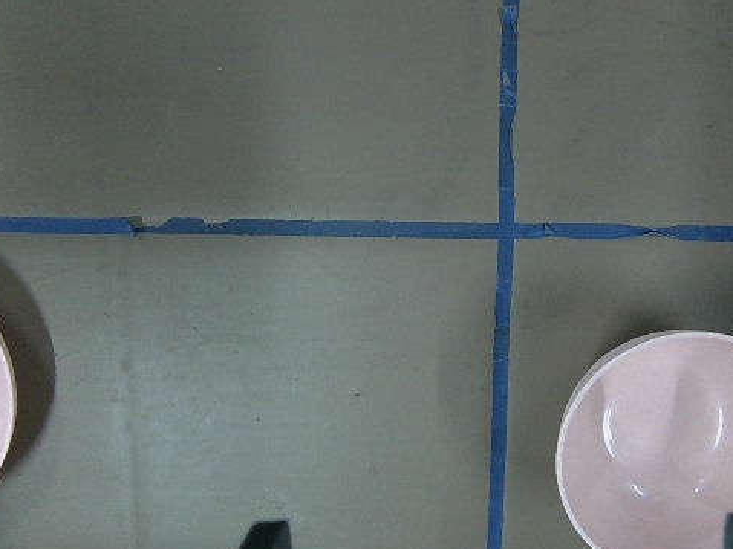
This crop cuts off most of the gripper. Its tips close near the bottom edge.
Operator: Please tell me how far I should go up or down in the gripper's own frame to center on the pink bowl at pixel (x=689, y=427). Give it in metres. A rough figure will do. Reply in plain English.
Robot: You'd move 0.07 meters down.
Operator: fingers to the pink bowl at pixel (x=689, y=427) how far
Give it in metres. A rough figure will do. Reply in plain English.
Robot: The gap is 0.33 meters.
